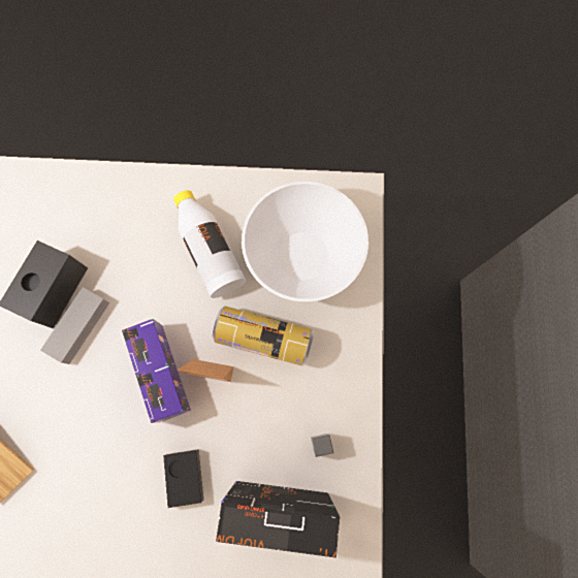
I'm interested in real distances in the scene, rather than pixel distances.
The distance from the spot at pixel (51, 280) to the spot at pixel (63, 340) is 0.09 m.
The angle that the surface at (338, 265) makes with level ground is 52°.
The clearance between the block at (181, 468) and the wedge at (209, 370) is 0.10 m.
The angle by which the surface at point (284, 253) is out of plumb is 88°.
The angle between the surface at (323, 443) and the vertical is 89°.
